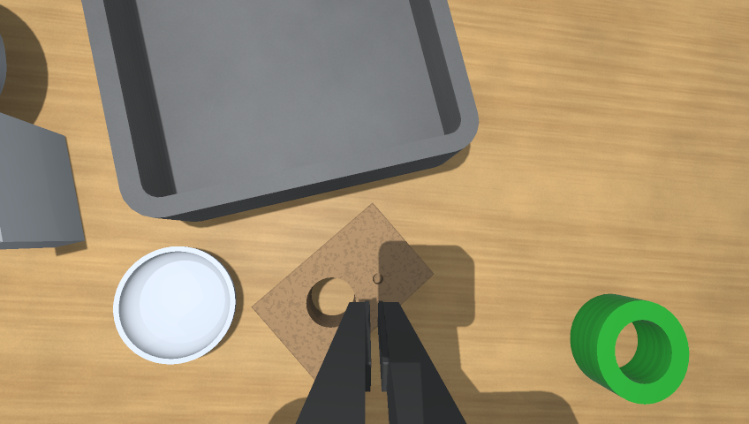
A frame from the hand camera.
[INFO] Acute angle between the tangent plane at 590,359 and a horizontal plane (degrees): 90°
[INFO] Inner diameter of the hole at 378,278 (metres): 0.005 m
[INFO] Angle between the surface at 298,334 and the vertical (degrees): 90°
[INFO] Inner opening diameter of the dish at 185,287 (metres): 0.051 m
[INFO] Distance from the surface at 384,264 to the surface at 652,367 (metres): 0.157 m
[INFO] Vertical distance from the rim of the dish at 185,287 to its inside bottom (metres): 0.007 m
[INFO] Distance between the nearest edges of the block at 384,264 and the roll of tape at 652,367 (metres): 0.092 m
